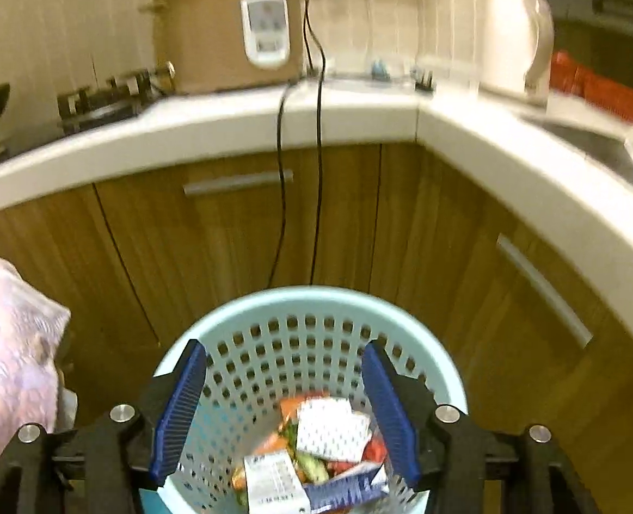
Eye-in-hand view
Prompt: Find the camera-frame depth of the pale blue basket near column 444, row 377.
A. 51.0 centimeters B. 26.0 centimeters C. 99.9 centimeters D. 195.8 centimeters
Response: B

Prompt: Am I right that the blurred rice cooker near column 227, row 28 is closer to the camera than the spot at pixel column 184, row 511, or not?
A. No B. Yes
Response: A

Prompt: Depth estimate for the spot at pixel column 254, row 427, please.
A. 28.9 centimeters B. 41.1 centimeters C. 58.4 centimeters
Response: B

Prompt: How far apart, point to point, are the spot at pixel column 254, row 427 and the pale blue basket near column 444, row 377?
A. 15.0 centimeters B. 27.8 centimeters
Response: B

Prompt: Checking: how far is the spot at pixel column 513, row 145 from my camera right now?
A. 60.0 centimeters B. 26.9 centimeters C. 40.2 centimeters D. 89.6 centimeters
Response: B

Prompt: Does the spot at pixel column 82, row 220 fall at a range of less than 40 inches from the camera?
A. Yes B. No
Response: A

